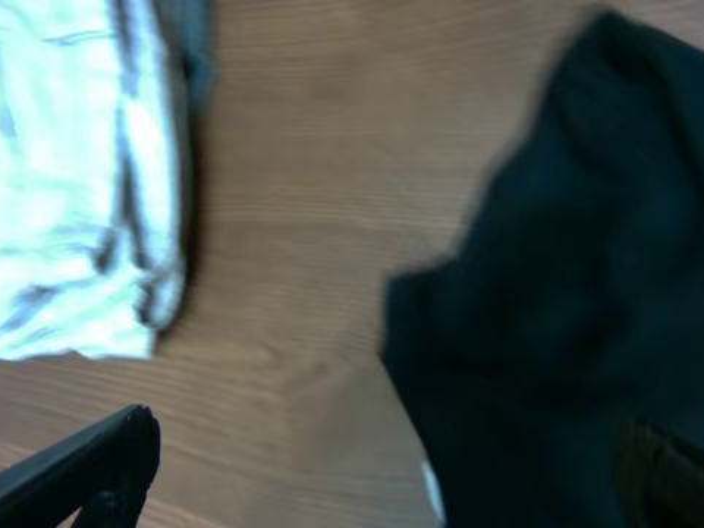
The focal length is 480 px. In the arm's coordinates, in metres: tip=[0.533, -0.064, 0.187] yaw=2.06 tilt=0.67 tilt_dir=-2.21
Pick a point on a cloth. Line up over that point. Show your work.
Cloth: pixel (52, 160)
Spot straight below the gripper: (490, 368)
Error right in the image ≈ -0.272 m
Error up in the image ≈ 0.129 m
Image right, in the arm's axes = (cos(yaw), sin(yaw)) = (cos(2.06), sin(2.06)) = (-0.470, 0.883)
Image up, in the arm's axes = (-sin(yaw), cos(yaw)) = (-0.883, -0.470)
Move = error right × image right + error up × image up = -0.272 × (-0.470, 0.883) + 0.129 × (-0.883, -0.470) = (0.014, -0.301) m
Target = tip + move = (0.533, -0.064) + (0.014, -0.301) = (0.547, -0.365) m
Distance to move = √(0.014² + (-0.301)²) = 0.301 m
Lined up before the move (within 0.02 m)? 0.301 ≥ 0.02, so no
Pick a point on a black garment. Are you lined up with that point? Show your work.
Black garment: pixel (641, 295)
Spot straight below the gripper: (490, 368)
Error right in the image ≈ 0.080 m
Error up in the image ≈ 0.041 m
Image right, in the arm's axes = (cos(yaw), sin(yaw)) = (cos(2.06), sin(2.06)) = (-0.470, 0.883)
Image up, in the arm's axes = (-sin(yaw), cos(yaw)) = (-0.883, -0.470)
Move = error right × image right + error up × image up = 0.080 × (-0.470, 0.883) + 0.041 × (-0.883, -0.470) = (-0.074, 0.051) m
Target = tip + move = (0.533, -0.064) + (-0.074, 0.051) = (0.459, -0.013) m
Distance to move = √((-0.074)² + 0.051²) = 0.090 m
Lined up (within 0.02 m)? 0.090 ≥ 0.02, so no
